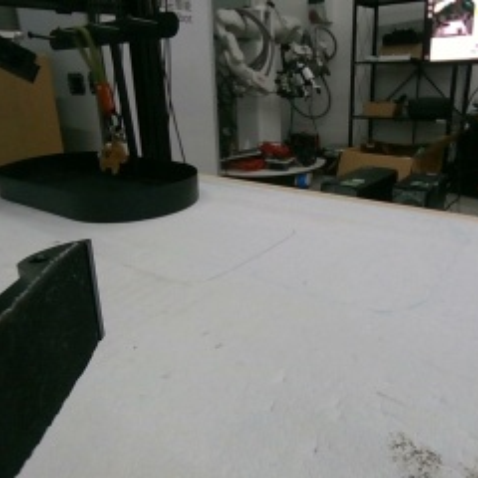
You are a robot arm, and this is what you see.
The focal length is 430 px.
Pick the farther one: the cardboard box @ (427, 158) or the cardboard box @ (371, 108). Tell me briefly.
The cardboard box @ (371, 108).

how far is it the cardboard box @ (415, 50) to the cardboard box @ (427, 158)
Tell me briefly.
Estimated: 80.1 cm.

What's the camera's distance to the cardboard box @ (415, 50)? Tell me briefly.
278.7 cm, roughly.

